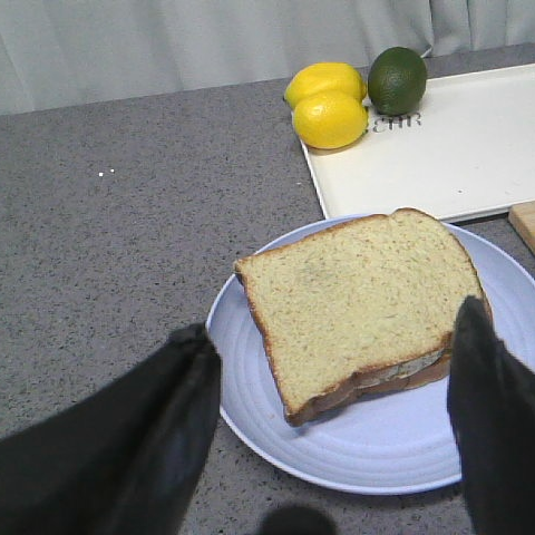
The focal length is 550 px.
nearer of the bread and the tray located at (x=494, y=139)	The bread.
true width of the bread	13.7 centimetres.
